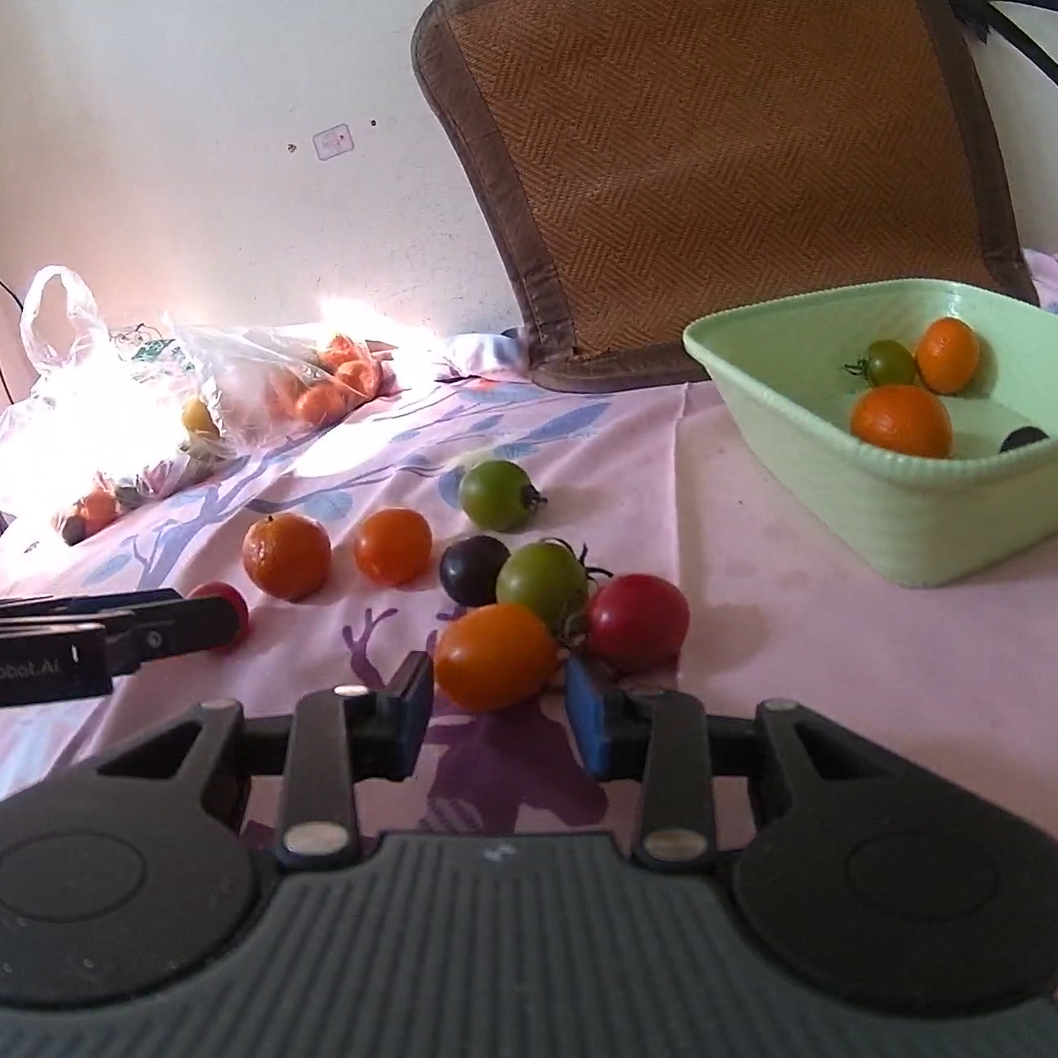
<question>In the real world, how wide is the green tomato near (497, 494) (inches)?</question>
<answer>1.3 in</answer>
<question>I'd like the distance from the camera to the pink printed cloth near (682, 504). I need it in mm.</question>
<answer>226 mm</answer>
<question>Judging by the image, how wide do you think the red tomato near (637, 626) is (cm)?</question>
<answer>2.8 cm</answer>
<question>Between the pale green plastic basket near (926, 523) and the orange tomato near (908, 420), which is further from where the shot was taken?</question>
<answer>The orange tomato</answer>
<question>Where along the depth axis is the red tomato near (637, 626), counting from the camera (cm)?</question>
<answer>15.5 cm</answer>
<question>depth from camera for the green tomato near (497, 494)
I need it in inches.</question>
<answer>9.4 in</answer>
